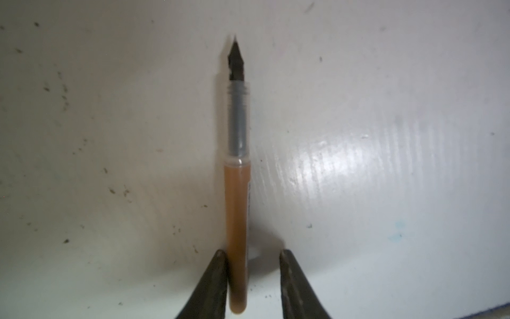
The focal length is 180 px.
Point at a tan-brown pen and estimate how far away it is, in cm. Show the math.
Position in the image: (238, 166)
Edge pixels: (224, 175), (250, 175)
Apparent span = 250 - 224 = 26 px
True span ≈ 1.1 cm
Distance from the camera = focal length * true span / apparent span = 180 * 1.1 / 26 = 7.6 cm
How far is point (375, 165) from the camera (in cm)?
8.4
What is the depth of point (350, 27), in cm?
6.9
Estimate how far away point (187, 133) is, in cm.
7.9
